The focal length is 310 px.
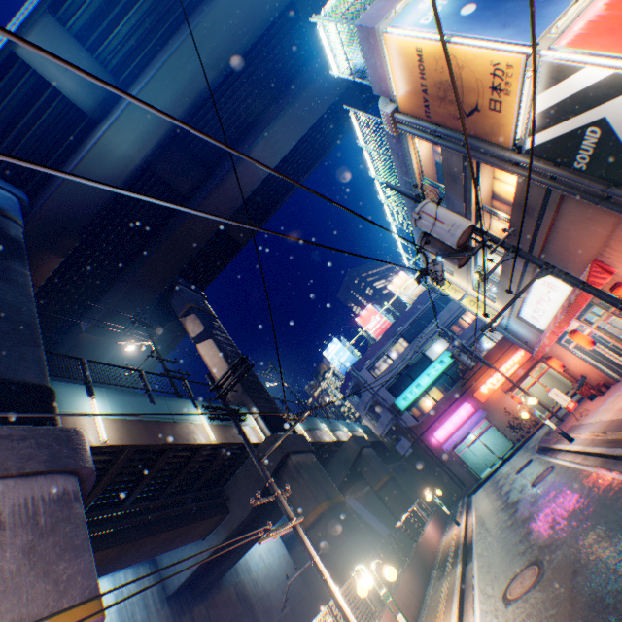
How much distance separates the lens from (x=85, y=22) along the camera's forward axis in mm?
15344

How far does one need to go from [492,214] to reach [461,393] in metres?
22.6

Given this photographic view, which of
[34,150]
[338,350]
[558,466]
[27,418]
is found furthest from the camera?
[338,350]

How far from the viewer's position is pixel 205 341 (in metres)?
22.4

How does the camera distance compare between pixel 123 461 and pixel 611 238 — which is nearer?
pixel 611 238

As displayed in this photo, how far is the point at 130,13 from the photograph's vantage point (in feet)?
52.4

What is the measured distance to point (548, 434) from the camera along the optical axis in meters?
18.7

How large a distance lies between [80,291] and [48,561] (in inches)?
839

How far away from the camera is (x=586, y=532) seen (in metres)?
7.15

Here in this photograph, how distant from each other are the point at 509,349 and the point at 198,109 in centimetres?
3273

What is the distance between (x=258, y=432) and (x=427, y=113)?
16.8 m

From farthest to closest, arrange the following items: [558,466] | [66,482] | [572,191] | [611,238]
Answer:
[558,466]
[611,238]
[572,191]
[66,482]

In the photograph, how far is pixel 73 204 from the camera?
59.1ft

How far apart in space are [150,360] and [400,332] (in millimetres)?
25490

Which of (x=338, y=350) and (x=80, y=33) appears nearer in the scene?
(x=80, y=33)

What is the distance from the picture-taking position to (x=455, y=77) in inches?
332

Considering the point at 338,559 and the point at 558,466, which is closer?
the point at 558,466

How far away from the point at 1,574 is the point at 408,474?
67.0 meters

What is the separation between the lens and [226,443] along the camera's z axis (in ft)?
48.6

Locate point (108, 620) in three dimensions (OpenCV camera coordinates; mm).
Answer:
(-9000, 13748, 13812)

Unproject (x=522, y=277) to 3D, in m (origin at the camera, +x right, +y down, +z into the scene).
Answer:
(9.75, -1.55, 14.35)

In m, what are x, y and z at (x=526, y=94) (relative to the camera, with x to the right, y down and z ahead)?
(5.14, -5.17, 7.43)

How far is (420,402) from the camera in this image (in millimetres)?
32188
